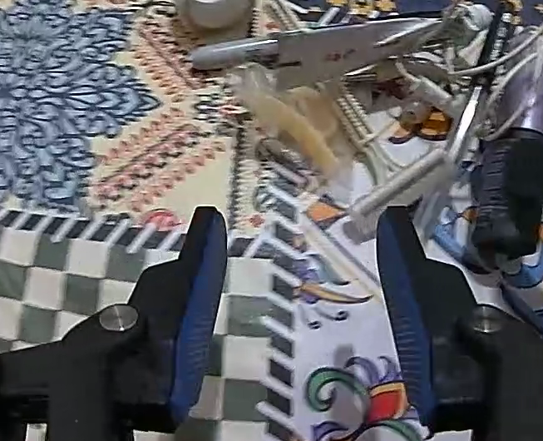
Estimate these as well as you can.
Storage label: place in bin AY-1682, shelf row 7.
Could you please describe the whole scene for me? Two dark gripper fingers reach over a surface covered in colourful patterned fabric, with floral designs and a checkered area. Towards the upper right is a clutter of items, including a long silvery object, a pale translucent item, some light-coloured cables and a dark cylindrical object.
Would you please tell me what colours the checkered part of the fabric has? The checkered part is dark grey-green and off-white.
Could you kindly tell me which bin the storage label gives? The label gives bin AY-1682.
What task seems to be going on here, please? Possibly picking up an item from clutter.
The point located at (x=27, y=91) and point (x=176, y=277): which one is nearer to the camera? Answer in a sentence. Between the point located at (x=27, y=91) and point (x=176, y=277), the one closer to the camera is point (x=176, y=277).
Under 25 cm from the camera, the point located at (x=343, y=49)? yes
